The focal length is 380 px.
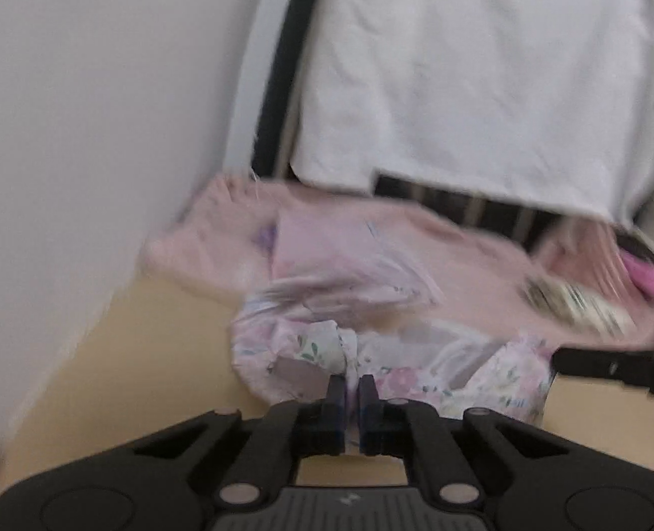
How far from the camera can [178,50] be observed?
36.2 centimetres

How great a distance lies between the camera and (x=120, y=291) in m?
0.35

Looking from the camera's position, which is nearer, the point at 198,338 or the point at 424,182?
the point at 198,338

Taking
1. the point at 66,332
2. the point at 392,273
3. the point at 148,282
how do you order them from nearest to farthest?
the point at 66,332, the point at 148,282, the point at 392,273

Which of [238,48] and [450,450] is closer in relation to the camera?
[450,450]

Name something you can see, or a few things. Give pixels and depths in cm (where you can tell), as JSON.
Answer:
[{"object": "beige table", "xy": [150, 335], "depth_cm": 30.1}, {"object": "crumpled floral garment", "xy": [392, 370]}, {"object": "white cloth", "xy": [477, 59], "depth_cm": 54.1}]

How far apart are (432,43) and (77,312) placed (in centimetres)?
62.1

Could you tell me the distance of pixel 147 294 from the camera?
355 mm

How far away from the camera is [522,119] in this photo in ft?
1.89

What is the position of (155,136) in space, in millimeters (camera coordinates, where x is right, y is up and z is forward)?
(-197, 151, 381)

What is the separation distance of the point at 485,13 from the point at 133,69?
0.57m

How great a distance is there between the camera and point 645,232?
2.200ft

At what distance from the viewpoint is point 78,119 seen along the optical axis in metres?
0.23

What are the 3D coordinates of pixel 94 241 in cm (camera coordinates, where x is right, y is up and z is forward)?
(-21.3, 2.6, 29.4)

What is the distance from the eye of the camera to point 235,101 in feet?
2.32

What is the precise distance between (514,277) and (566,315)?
165 mm

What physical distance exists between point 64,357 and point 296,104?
20.87 inches

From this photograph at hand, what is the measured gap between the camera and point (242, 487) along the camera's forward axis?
2.32 inches
